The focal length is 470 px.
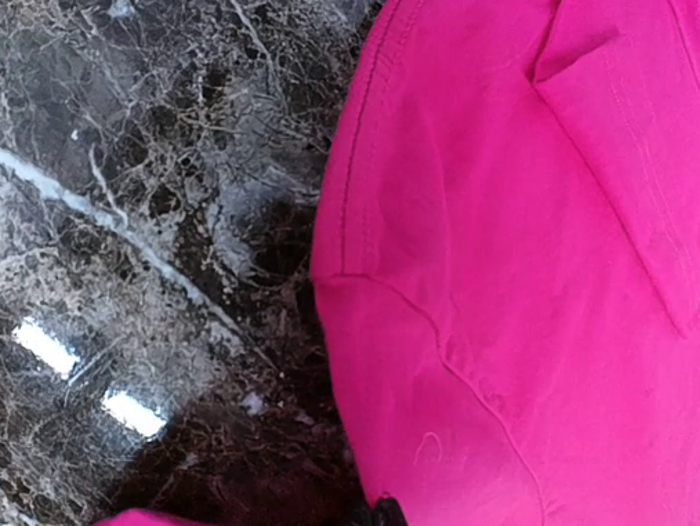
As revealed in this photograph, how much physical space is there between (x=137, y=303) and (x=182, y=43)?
0.08 meters

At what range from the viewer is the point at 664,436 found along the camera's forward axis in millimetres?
239

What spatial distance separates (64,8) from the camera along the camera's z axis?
0.381 feet

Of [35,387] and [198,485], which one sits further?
[198,485]

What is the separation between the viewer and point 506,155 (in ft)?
0.55

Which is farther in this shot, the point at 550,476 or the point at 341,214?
the point at 550,476

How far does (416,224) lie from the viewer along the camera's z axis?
0.515 ft

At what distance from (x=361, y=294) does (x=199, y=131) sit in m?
0.07

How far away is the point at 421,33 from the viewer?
0.489ft

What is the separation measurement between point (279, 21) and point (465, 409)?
15.9 cm

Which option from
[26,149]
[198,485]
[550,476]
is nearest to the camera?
[26,149]

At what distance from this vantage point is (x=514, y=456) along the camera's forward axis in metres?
0.19

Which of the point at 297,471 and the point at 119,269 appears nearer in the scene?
the point at 119,269

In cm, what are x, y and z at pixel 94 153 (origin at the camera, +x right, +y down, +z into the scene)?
(-7.8, -3.3, 12.8)

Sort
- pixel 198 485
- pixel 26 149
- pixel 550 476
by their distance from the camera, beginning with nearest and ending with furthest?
1. pixel 26 149
2. pixel 198 485
3. pixel 550 476

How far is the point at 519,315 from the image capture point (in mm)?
181

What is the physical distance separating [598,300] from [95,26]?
0.743 ft

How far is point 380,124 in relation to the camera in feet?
0.49

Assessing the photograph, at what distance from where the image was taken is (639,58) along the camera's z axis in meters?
0.18

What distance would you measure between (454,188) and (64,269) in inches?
5.25

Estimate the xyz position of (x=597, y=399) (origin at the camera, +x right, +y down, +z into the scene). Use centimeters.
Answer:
(12.3, 6.8, 20.7)

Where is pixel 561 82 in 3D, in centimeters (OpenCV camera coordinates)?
(8.3, -7.2, 16.5)

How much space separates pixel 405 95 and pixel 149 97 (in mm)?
82
